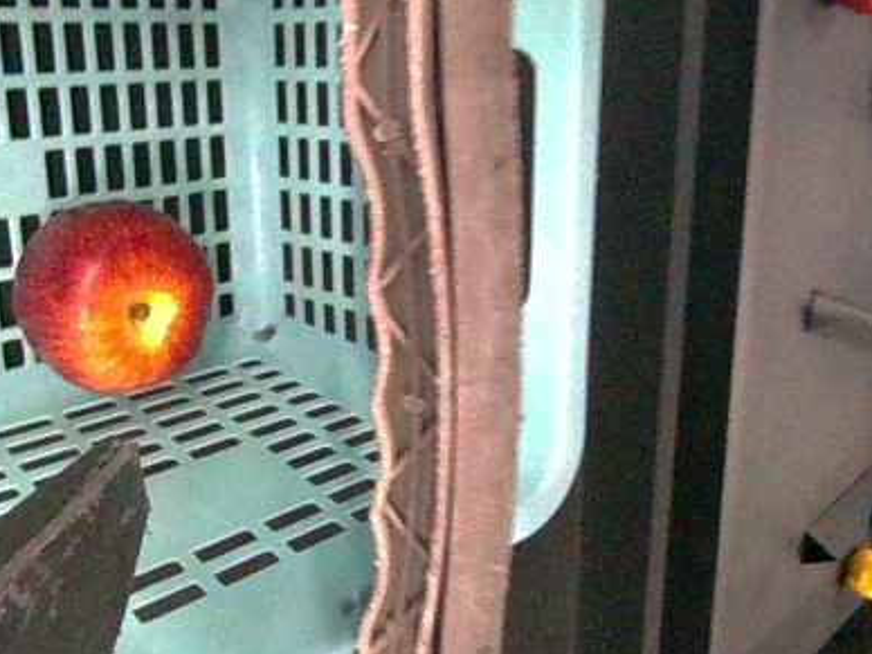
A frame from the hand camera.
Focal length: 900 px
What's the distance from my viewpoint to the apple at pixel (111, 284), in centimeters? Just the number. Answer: 37.2
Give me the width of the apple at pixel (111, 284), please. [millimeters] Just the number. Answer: 83
